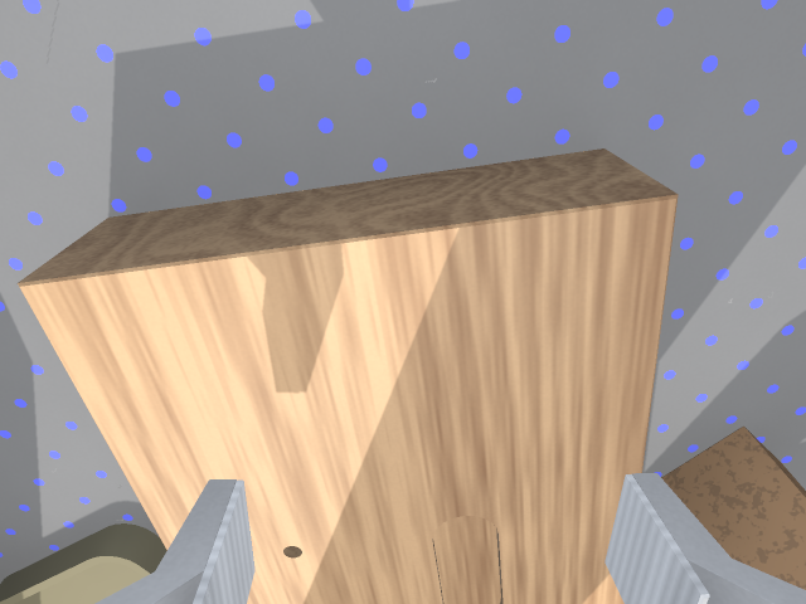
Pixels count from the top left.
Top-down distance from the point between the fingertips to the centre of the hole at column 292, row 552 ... 48 mm
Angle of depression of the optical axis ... 61°
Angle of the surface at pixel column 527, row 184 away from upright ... 0°
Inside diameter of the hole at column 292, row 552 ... 5 mm
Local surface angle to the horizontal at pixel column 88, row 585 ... 0°
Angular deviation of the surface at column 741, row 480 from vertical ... 0°
